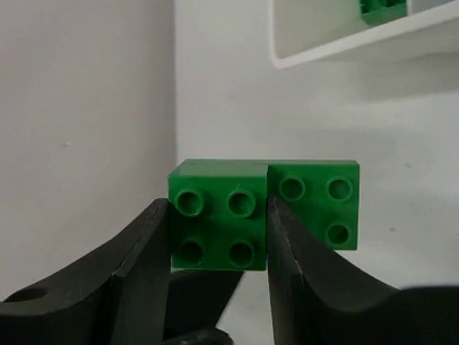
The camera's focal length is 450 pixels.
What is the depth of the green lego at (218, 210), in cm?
15.1
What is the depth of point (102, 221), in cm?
74.7
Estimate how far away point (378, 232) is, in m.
0.331
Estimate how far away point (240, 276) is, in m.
0.231
